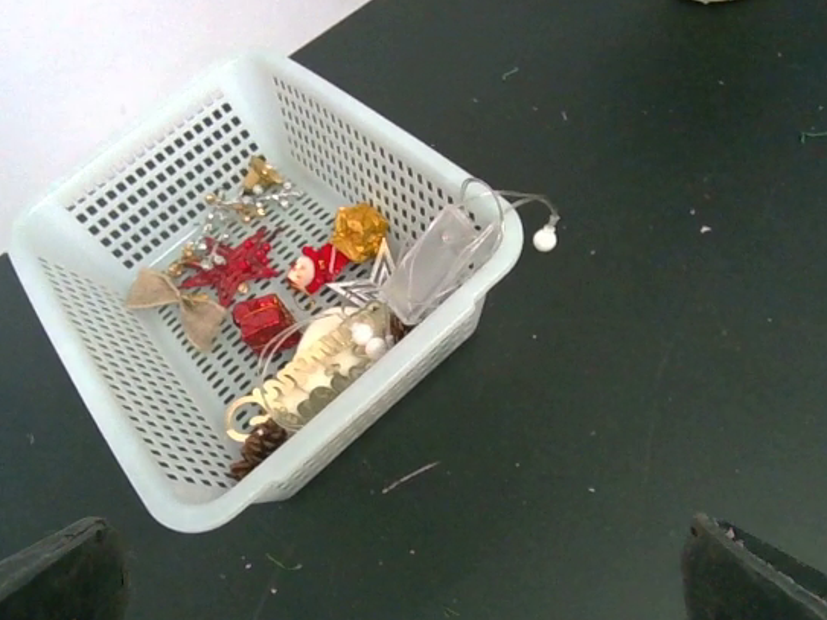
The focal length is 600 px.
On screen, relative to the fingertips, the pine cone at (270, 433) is higher.
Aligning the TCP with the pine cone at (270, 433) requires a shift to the left.
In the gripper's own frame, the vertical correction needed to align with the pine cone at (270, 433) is 0.143 metres down.
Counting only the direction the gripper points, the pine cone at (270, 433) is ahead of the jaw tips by 0.246 metres.
